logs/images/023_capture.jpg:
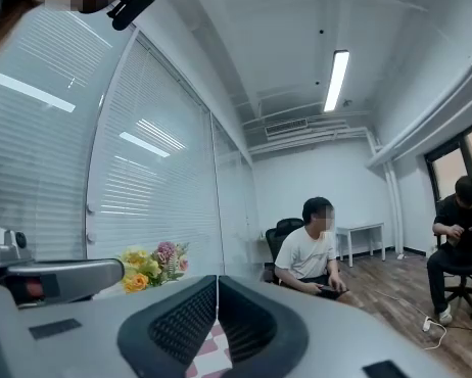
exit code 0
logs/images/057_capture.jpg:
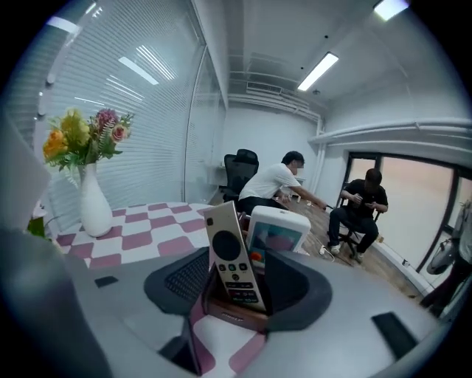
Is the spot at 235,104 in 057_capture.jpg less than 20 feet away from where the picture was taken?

Yes

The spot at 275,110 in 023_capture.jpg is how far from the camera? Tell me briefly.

Estimated at 10.4 feet.

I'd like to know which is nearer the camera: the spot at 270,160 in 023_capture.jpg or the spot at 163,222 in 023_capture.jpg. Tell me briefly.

The spot at 163,222 in 023_capture.jpg is closer.

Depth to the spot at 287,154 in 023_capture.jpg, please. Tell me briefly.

That's 12.0 feet.

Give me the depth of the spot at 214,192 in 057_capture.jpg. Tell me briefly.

10.1 feet.

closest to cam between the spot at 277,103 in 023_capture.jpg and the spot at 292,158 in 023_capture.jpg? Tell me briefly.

The closer one is the spot at 277,103 in 023_capture.jpg.

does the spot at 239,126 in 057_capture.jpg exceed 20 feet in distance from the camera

No

